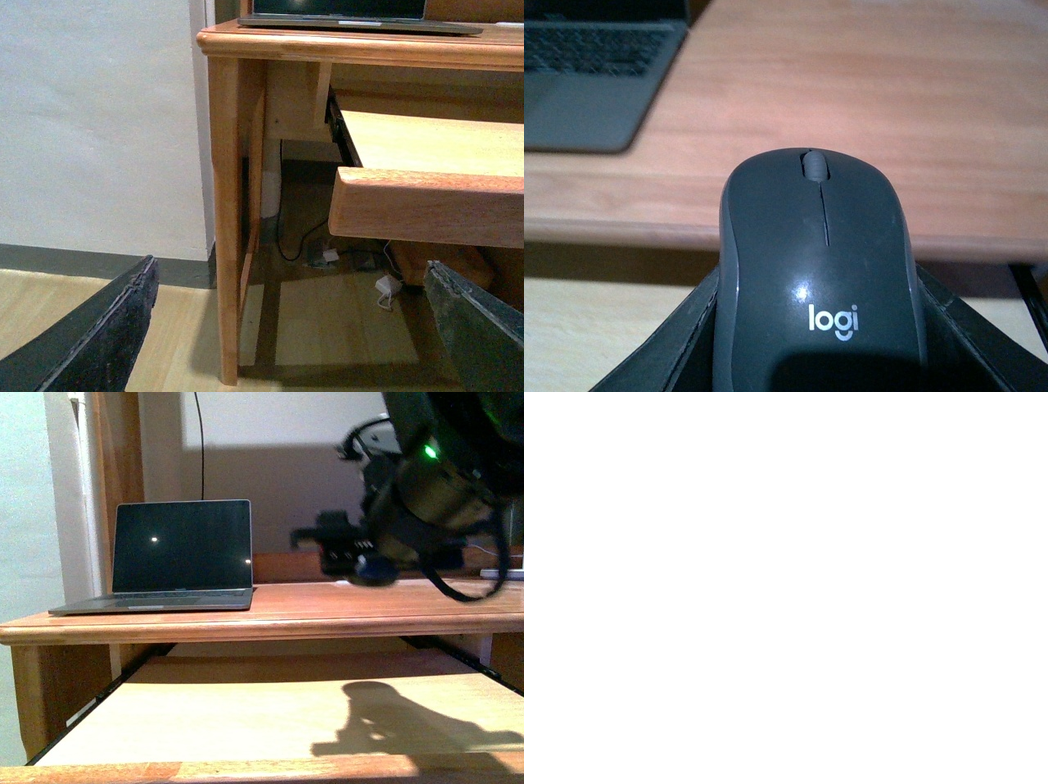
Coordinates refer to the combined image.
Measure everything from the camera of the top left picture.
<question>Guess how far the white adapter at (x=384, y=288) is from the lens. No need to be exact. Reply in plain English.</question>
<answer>The camera sees the white adapter at (x=384, y=288) at a depth of 946mm.</answer>
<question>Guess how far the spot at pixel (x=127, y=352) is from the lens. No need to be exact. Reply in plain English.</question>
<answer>The camera sees the spot at pixel (x=127, y=352) at a depth of 82mm.</answer>
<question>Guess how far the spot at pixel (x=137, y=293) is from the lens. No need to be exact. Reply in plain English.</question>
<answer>The camera sees the spot at pixel (x=137, y=293) at a depth of 84mm.</answer>
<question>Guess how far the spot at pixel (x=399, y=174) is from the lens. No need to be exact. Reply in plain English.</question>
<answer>The camera sees the spot at pixel (x=399, y=174) at a depth of 223mm.</answer>
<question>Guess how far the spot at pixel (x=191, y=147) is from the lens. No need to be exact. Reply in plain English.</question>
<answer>The camera sees the spot at pixel (x=191, y=147) at a depth of 755mm.</answer>
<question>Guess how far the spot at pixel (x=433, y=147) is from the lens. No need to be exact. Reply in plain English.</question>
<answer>The camera sees the spot at pixel (x=433, y=147) at a depth of 316mm.</answer>
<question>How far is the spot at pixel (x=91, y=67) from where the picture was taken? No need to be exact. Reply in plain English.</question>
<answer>The z-distance from the camera to the spot at pixel (x=91, y=67) is 682mm.</answer>
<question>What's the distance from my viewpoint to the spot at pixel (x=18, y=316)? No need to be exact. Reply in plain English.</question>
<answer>From the viewpoint of this photo, the spot at pixel (x=18, y=316) is 870mm away.</answer>
